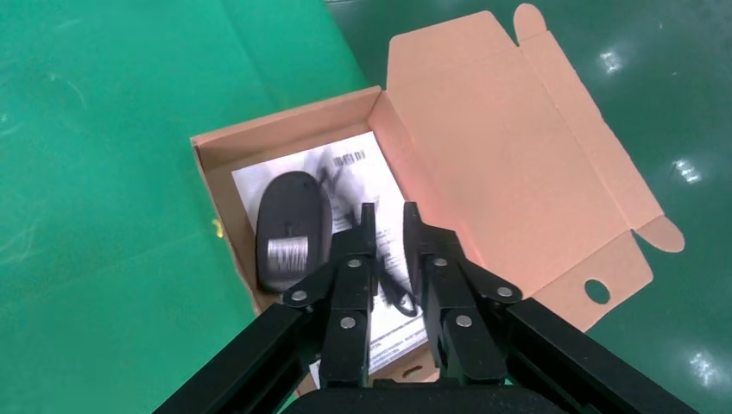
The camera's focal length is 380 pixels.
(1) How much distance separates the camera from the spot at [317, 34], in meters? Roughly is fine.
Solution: 0.41 meters
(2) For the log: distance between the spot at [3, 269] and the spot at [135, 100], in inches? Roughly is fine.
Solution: 6 inches
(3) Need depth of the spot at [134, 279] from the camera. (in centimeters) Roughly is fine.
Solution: 28 centimeters
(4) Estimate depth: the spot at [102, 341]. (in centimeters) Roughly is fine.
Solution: 26 centimeters
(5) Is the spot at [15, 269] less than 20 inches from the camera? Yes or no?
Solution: yes
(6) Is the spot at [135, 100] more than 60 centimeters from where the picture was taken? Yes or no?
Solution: no
